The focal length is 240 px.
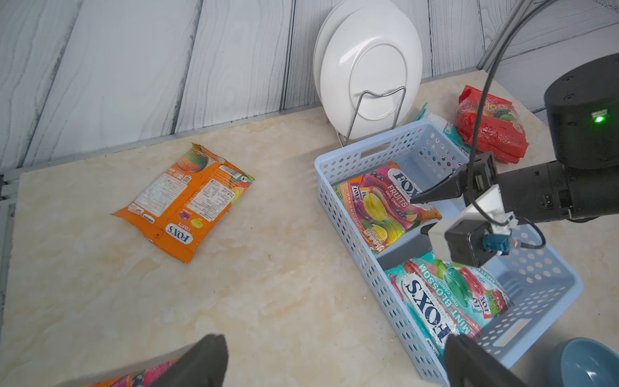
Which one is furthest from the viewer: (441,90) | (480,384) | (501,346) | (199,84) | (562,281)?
(441,90)

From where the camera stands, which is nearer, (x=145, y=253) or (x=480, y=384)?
(x=480, y=384)

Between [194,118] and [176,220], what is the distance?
21.5 centimetres

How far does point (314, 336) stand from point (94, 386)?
24.3 cm

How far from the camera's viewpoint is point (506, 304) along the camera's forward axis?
0.995 ft

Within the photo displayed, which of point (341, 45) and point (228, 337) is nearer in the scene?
point (228, 337)

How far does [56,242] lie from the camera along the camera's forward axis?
1.185 ft

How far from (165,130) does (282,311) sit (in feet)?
1.28

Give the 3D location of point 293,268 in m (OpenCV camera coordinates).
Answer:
(-0.023, 0.108, 0.356)

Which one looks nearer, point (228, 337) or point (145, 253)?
point (228, 337)

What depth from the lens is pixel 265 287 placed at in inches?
13.39

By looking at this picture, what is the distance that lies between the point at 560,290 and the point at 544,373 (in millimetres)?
116

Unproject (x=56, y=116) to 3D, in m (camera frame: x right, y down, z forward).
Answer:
(-0.391, -0.110, 0.406)

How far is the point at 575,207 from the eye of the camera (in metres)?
0.19

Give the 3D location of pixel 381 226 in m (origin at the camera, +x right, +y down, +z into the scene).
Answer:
(0.113, 0.049, 0.355)

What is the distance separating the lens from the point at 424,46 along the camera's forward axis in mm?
566

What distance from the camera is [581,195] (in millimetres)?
185

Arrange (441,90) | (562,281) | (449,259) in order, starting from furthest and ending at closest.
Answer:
(441,90), (562,281), (449,259)

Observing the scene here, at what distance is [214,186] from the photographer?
15.66 inches

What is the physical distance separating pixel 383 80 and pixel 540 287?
390 mm

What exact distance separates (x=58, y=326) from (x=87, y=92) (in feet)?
1.02

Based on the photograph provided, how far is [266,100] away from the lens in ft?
1.71

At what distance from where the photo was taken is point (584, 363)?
0.959 ft
